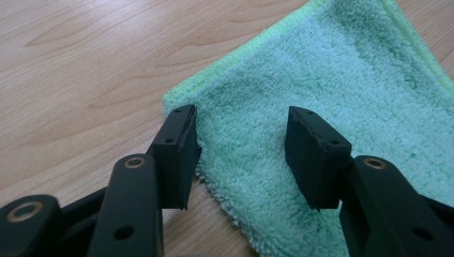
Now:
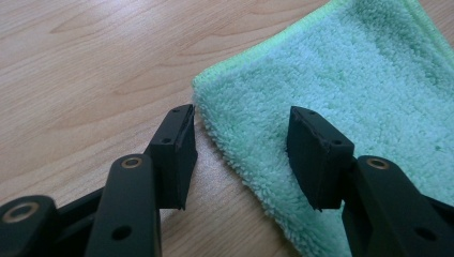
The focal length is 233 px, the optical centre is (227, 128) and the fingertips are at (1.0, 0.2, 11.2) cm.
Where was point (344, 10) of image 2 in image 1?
[322, 11]
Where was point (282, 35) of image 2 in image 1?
[257, 40]
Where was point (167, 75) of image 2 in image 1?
[144, 87]
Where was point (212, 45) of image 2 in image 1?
[190, 55]
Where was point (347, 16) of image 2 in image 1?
[326, 18]
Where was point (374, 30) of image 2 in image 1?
[353, 33]
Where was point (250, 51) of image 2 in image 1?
[220, 61]
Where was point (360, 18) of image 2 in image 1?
[339, 20]
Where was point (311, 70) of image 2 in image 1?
[287, 78]
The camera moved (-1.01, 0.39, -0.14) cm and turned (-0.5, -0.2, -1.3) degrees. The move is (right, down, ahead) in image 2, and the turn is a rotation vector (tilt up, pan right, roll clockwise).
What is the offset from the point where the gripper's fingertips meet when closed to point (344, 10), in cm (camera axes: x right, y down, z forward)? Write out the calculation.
In image 1: (322, 11)
Lens distortion: small
Corrected for the turn = (322, 11) rotated by (0.5, 0.2, 1.3) degrees = (326, 10)
Parallax in x = 326 − 344 = -18 px
Pixels from centre = 326 − 227 = 99 px
Depth = (focal length × move right − pixels from centre × move ahead) ÷ parallax = (233 × (-1.01) − 99 × (-0.14)) ÷ (-18) = (-235.33 − (-13.86)) ÷ (-18) = -221.47 ÷ (-18) = 12.3 cm
Right of the camera = (x − centre x) × depth ÷ focal length = (344 − 227) × 12.3 ÷ 233 = 6.2 cm
Down from the camera = (y − centre y) × depth ÷ focal length = (10 − 128) × 12.3 ÷ 233 = -6.2 cm
Offset = (right, down, depth) − fingertips = (6.2, -6.2, 12.3) − (1.0, 0.2, 11.2) = (5.2, -6.4, 1.1) cm
Between the fingers? no
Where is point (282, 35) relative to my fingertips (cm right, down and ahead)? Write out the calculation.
In image 1: (257, 40)
Lens distortion: small
Corrected for the turn = (257, 40) rotated by (0.5, 0.2, 1.3) degrees = (260, 38)
Parallax in x = 260 − 282 = -22 px
Pixels from centre = 260 − 227 = 33 px
Depth = (focal length × move right − pixels from centre × move ahead) ÷ parallax = (233 × (-1.01) − 33 × (-0.14)) ÷ (-22) = (-235.33 − (-4.62)) ÷ (-22) = -230.71 ÷ (-22) = 10.5 cm
Right of the camera = (x − centre x) × depth ÷ focal length = (282 − 227) × 10.5 ÷ 233 = 2.5 cm
Down from the camera = (y − centre y) × depth ÷ focal length = (35 − 128) × 10.5 ÷ 233 = -4.2 cm
Offset = (right, down, depth) − fingertips = (2.5, -4.2, 10.5) − (1.0, 0.2, 11.2) = (1.5, -4.4, -0.7) cm
Between the fingers? no
